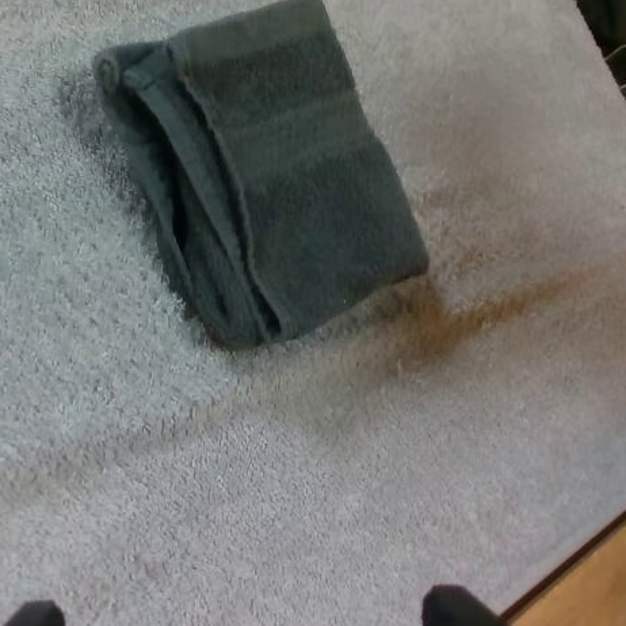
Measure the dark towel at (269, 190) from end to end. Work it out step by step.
Actual size ≈ 13.6 cm
Endpoints: (206, 25), (320, 324)
Size in the image = √((320 - 206)² + (324 - 25)²) = 320 px
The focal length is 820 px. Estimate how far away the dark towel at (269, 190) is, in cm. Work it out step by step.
Distance from the camera = focal length · actual size / size in the image = 820 · 13.6 / 320 = 34.9 cm
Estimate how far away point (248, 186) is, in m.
0.348
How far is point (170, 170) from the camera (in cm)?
34.9
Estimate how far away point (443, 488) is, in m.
0.401
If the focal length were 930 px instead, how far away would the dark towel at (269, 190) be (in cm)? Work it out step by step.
Distance from the camera = focal length · actual size / size in the image = 930 · 13.6 / 320 = 39.5 cm
